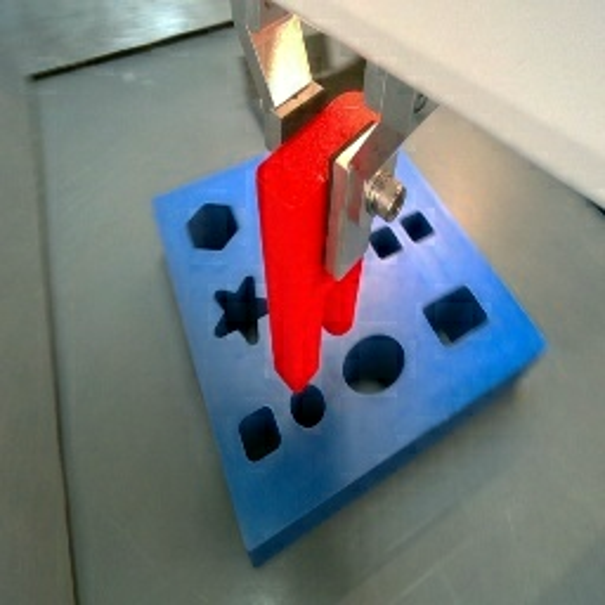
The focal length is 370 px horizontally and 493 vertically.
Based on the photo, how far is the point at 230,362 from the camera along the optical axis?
249mm

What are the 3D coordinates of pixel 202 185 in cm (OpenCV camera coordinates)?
(-8.2, -7.9, 32.4)

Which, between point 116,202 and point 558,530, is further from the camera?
point 116,202

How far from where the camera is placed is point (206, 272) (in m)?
0.28

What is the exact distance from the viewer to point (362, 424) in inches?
9.14

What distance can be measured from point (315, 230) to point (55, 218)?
0.35 metres

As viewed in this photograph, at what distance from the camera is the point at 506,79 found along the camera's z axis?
0.06m

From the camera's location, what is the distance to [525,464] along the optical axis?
272mm

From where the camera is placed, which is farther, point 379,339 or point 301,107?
point 379,339

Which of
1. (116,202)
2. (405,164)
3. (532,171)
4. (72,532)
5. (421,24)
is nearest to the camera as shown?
(421,24)

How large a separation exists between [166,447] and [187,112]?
318 mm

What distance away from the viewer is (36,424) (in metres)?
0.26

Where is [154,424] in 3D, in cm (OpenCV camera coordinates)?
(-10.7, 6.8, 28.1)

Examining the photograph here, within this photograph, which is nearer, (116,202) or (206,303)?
(206,303)

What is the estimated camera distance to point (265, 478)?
21.7 centimetres

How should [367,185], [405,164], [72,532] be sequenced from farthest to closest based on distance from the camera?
[405,164]
[72,532]
[367,185]

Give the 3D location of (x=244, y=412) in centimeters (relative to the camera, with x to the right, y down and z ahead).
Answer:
(-3.2, 5.1, 23.4)

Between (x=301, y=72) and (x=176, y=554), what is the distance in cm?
23.1

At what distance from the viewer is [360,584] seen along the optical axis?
0.775ft

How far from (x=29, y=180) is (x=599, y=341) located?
0.56 metres

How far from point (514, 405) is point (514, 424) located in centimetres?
1.2

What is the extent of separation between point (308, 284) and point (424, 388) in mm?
140

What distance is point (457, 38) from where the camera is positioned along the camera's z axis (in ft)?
0.21
